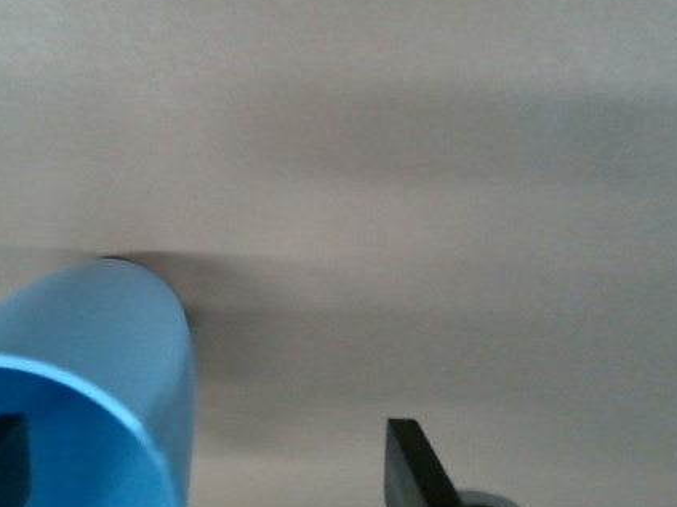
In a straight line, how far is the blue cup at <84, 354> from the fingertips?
5 cm

